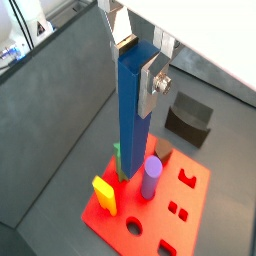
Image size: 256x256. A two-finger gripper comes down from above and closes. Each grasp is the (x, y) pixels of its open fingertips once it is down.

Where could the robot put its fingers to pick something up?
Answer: [[99, 206], [110, 183]]

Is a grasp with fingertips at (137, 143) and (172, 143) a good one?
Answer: No

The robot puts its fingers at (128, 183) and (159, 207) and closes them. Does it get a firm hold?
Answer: No

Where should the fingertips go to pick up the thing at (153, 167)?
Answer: [[138, 168], [164, 181]]

